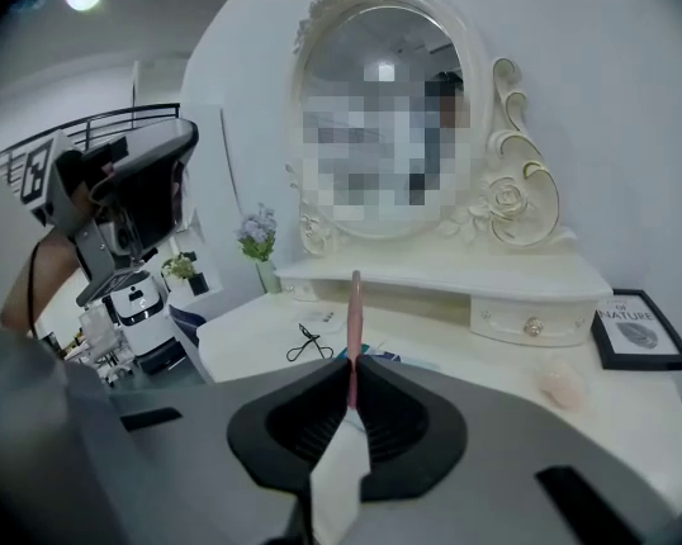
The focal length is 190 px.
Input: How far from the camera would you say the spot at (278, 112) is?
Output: In this image, the depth of the spot at (278, 112) is roughly 522 millimeters.
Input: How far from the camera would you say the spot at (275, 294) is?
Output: In this image, the depth of the spot at (275, 294) is roughly 707 millimeters.
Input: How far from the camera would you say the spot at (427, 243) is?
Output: In this image, the depth of the spot at (427, 243) is roughly 362 millimeters.
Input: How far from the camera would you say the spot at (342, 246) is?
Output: In this image, the depth of the spot at (342, 246) is roughly 537 millimeters.
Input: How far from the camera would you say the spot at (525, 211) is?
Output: In this image, the depth of the spot at (525, 211) is roughly 210 millimeters.
